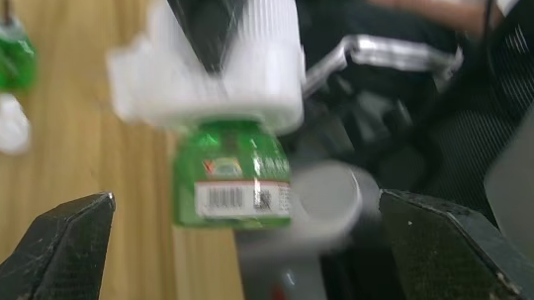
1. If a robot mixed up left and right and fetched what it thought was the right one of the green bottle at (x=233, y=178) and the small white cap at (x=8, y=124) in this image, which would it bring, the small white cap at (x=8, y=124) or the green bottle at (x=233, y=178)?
the small white cap
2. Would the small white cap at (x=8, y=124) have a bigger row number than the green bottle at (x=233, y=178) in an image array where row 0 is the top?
no
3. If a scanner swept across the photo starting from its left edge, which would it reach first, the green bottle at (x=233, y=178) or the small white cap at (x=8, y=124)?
the small white cap
